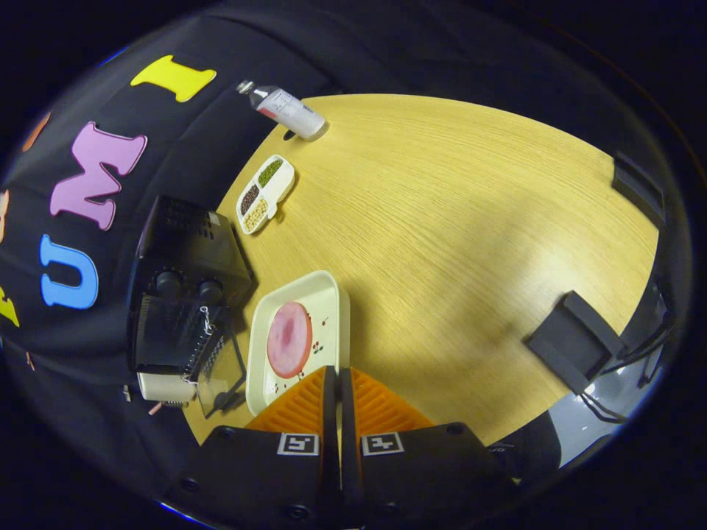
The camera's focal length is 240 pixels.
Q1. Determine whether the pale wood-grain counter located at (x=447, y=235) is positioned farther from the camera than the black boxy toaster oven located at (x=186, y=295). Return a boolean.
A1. False

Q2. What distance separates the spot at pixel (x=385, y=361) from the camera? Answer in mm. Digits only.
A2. 216

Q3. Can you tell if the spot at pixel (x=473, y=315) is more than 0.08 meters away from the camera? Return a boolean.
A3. True

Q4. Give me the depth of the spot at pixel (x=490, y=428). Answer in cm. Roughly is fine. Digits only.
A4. 13

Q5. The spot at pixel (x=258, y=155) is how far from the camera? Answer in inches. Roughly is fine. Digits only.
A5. 21

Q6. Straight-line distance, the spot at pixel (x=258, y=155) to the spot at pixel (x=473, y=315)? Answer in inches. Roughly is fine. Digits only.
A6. 24

